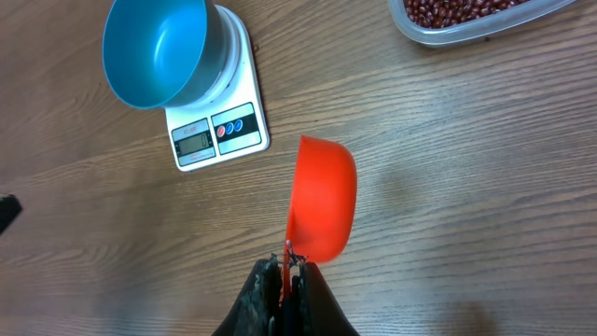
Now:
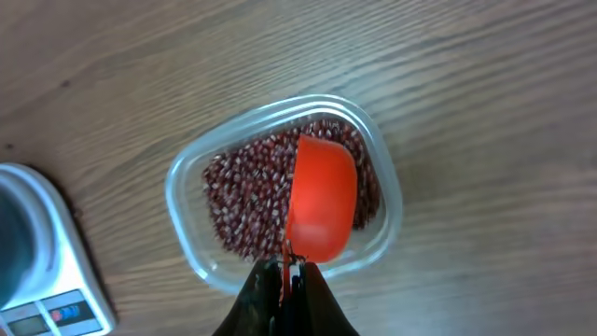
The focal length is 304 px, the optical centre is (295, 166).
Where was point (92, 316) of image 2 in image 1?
[256, 129]
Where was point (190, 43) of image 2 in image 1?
out of view
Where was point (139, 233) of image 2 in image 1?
[309, 61]
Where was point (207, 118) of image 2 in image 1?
out of view
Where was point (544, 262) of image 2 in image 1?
out of view
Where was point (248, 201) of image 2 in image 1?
out of view
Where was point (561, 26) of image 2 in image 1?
out of view
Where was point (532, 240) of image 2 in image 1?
out of view
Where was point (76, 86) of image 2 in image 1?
out of view
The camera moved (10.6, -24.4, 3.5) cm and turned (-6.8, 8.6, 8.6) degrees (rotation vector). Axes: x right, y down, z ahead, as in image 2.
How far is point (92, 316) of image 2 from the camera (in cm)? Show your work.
In image 1: (256, 129)
Lens distortion: small
With the camera's turn undone = (256, 129) rotated by (6.8, -8.6, -8.6) degrees = (199, 100)
Disparity in y = 100 - 316 = -216 px
Pixels from centre = 100 - 166 = -66 px
Depth = (focal length * move down - pixels from centre * move ahead) / disparity = (304 * (-24.4) - (-66) * 3.5) / (-216) = (-7417.6 - (-231)) / (-216) = -7186.6 / (-216) = 33.3 cm
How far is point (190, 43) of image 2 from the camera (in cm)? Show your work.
In image 1: out of view, so can't triangulate
Depth: about 27.9 cm
